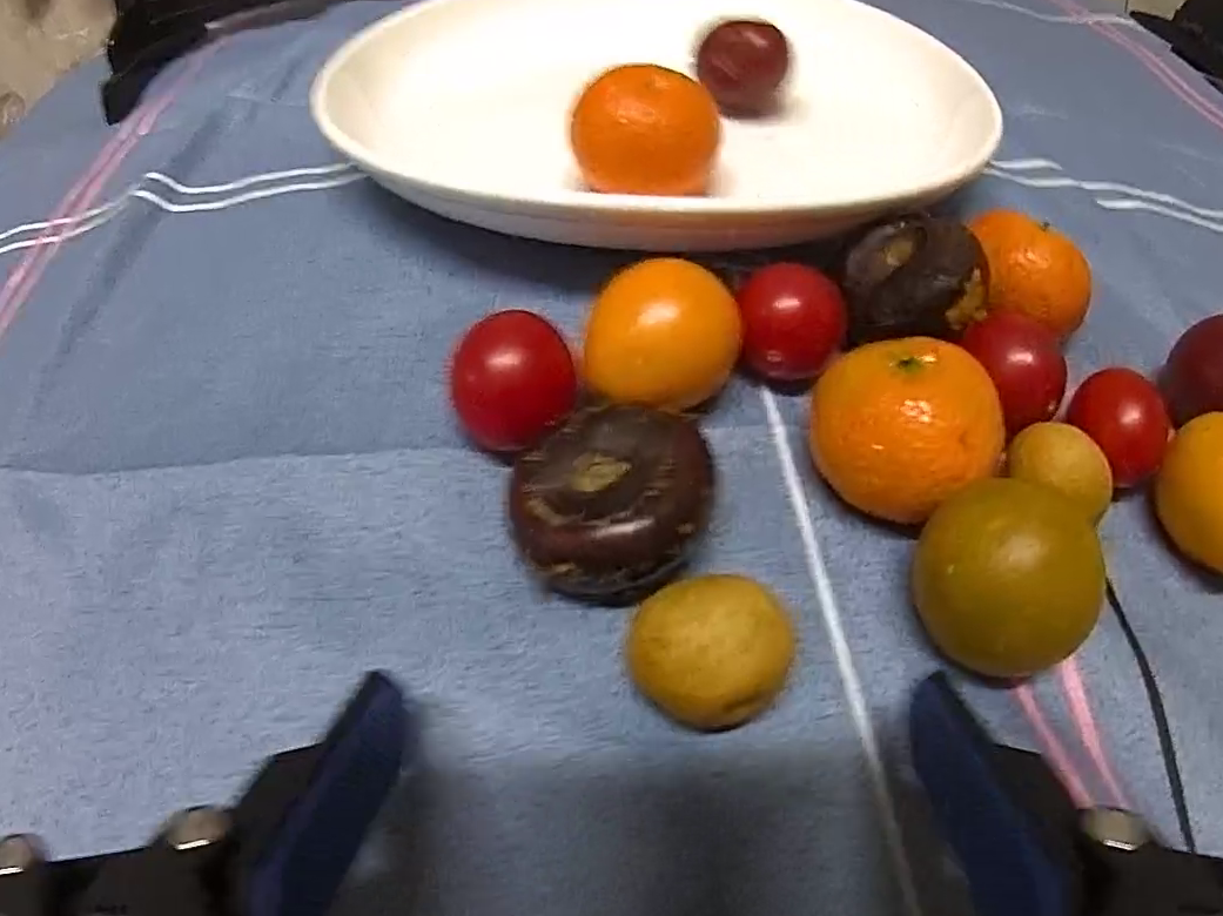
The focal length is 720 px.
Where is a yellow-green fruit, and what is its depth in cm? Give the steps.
Pixel: (712, 648)
Edges: (643, 698), (780, 602)
Apparent span = √((780 − 643)² + (698 − 602)²) = 167 px
True span ≈ 2.8 cm
Distance from the camera = focal length × true span / apparent span = 720 × 2.8 / 167 = 12.1 cm
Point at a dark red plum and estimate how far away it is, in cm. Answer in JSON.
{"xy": [741, 61], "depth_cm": 23.5}
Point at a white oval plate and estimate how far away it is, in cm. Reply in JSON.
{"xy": [455, 69], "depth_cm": 26.8}
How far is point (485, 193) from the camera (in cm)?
16.1
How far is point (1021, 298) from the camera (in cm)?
17.2
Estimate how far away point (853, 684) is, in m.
0.132
